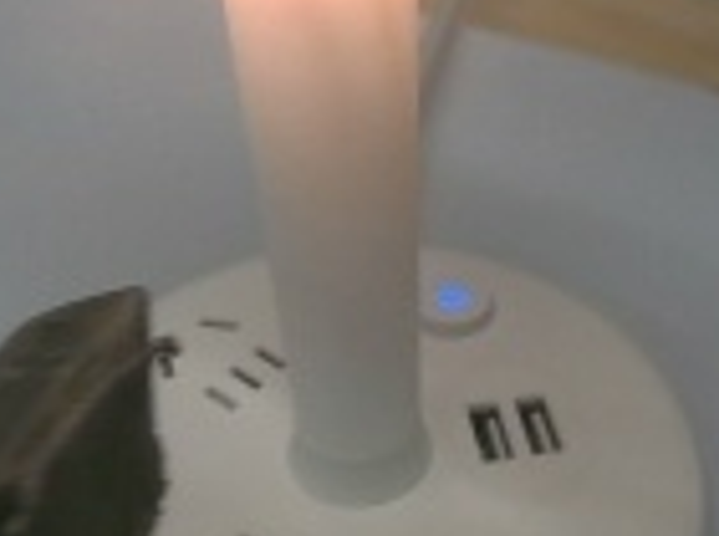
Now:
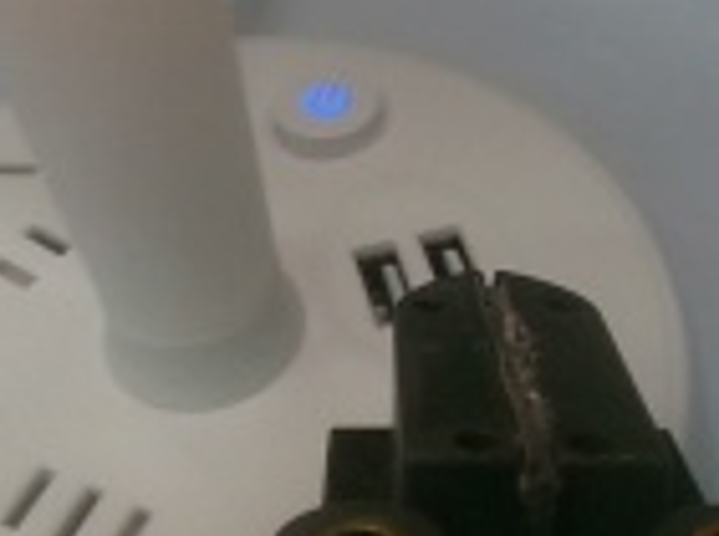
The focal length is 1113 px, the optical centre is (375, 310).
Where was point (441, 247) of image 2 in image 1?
[530, 410]
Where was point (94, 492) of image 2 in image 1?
out of view
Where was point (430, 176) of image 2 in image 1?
[526, 357]
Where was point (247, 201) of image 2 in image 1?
[411, 367]
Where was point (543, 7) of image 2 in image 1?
[614, 232]
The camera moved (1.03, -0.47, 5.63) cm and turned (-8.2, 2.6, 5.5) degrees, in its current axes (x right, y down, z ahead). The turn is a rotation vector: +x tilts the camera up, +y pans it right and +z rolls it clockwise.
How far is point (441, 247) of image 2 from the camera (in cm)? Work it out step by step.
Same point in image 1: (530, 410)
Lens distortion: small
Corrected for the turn = (530, 410) rotated by (8.2, -2.6, -5.5) degrees = (480, 238)
Shift in x = 480 − 441 = 39 px
Pixels from centre = 480 − 375 = 105 px
Depth = (focal length × move right − pixels from centre × move ahead) / shift = (1113 × 1.03 − 105 × 5.63) / 39 = (1146.39 − 591.15) / 39 = 555.24 / 39 = 14.2 cm
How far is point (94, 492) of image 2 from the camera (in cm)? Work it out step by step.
Same point in image 1: out of view, so can't triangulate
Depth by eye ≈ 12.1 cm
